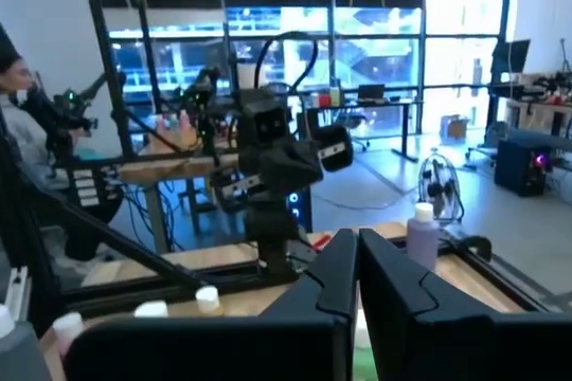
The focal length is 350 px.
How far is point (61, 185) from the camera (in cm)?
144.9
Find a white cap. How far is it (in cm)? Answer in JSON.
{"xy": [207, 294], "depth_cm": 44.1}
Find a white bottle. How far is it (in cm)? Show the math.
Pixel: (153, 308)
Edges: (136, 309), (166, 309)
Apparent size = 166 - 136 = 30 px
Real size: about 2.8 cm
Distance from the camera = focal length * real size / apparent size = 350 * 2.8 / 30 = 32.7 cm
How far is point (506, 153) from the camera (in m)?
3.315
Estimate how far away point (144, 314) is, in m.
0.311
